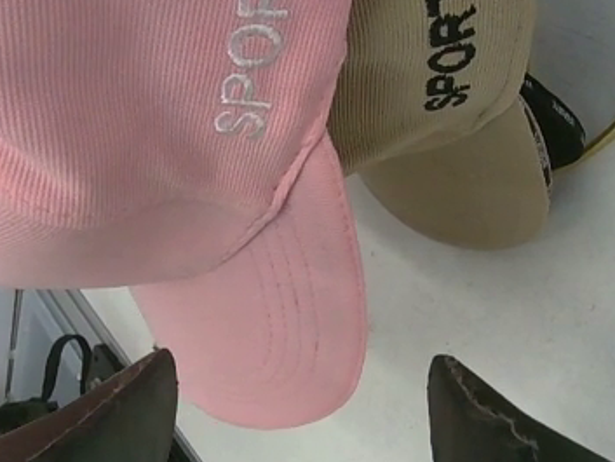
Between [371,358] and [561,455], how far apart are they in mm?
313

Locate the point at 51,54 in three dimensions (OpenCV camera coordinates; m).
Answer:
(-0.047, -0.032, 0.129)

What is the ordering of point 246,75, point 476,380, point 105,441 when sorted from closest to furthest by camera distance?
point 105,441
point 476,380
point 246,75

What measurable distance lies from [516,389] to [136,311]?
385 millimetres

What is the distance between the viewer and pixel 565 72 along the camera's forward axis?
0.300 m

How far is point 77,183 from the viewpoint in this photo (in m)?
0.144

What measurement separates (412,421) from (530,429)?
288mm

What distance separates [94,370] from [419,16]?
585 millimetres

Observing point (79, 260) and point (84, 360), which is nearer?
point (79, 260)

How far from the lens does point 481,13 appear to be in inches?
6.26

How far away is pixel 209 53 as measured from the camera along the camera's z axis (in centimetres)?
14.0

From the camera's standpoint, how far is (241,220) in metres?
0.175

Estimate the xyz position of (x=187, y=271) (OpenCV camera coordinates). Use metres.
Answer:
(-0.033, 0.011, 0.192)

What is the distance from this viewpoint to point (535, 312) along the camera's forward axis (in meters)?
0.312

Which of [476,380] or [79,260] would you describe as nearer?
[476,380]

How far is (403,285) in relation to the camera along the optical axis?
37.4cm

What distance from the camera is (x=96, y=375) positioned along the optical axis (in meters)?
0.661

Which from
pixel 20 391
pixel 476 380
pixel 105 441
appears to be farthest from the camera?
pixel 20 391

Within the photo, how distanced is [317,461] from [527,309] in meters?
0.189

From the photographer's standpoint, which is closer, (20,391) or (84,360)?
(84,360)

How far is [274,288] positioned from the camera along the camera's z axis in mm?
195

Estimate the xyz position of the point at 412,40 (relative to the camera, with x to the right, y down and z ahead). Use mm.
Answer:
(24, -43, 159)
